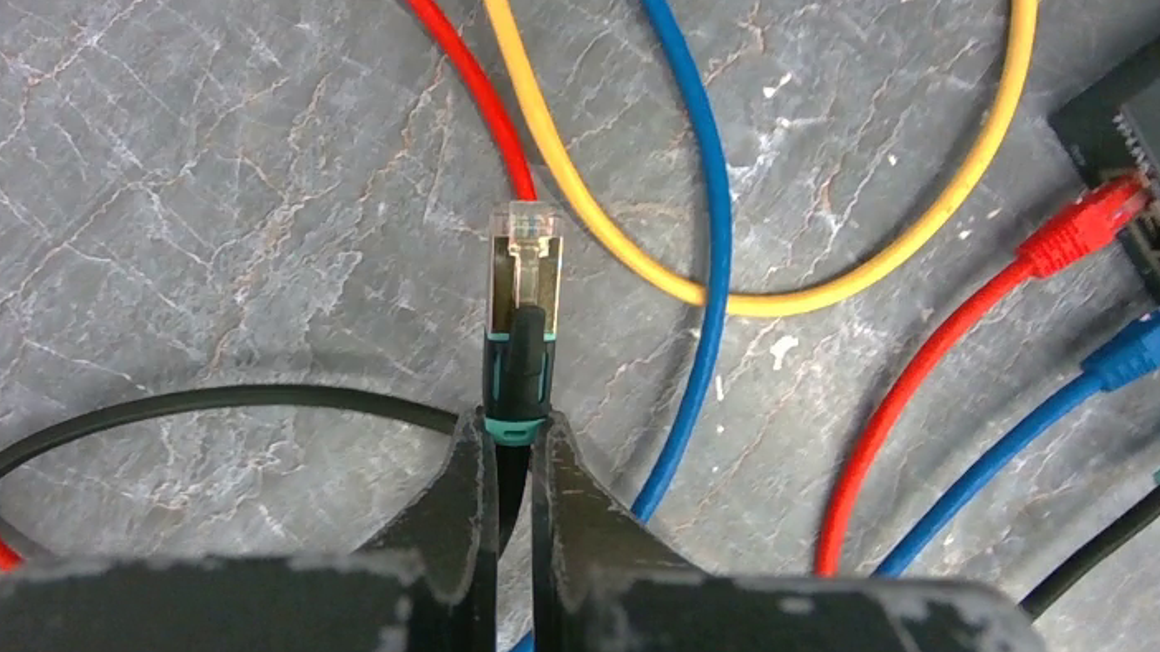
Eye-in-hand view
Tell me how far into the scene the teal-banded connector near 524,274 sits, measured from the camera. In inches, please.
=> 4.6 inches
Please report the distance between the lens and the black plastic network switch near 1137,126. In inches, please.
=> 7.4 inches
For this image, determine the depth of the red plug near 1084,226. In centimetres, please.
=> 20.0 centimetres
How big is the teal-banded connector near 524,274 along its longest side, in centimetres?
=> 4.1 centimetres
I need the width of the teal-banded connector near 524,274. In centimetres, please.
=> 1.2 centimetres
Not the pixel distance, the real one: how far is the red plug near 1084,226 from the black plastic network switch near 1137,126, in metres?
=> 0.028 metres
